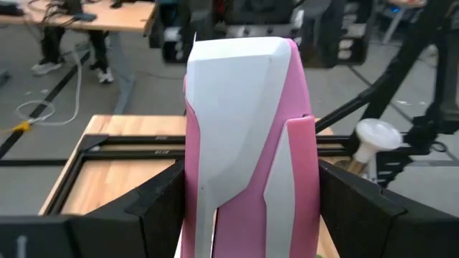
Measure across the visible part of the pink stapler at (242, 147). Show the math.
True size ≈ 4.9 cm
Opposite edges: (186, 147), (315, 147)
Size in the image = 315 − 186 = 129 px
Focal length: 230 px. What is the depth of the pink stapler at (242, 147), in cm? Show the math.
Depth = focal length × true size / size in the image = 230 × 4.9 / 129 = 8.7 cm
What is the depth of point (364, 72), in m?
3.442
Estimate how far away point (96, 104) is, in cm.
216.2
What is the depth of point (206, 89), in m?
0.081
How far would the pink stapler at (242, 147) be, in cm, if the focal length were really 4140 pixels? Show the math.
Depth = focal length × true size / size in the image = 4140 × 4.9 / 129 = 157.3 cm
